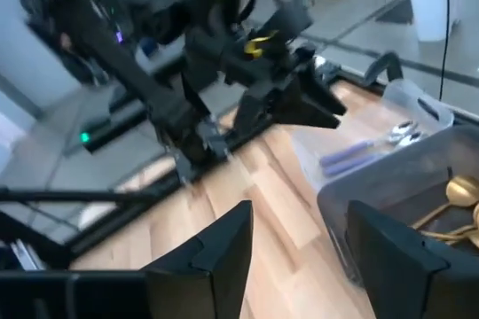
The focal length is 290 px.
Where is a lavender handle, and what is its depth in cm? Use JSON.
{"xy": [331, 159], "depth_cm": 49.6}
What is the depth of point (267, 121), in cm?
65.1
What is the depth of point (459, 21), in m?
2.139
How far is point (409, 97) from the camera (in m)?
0.429
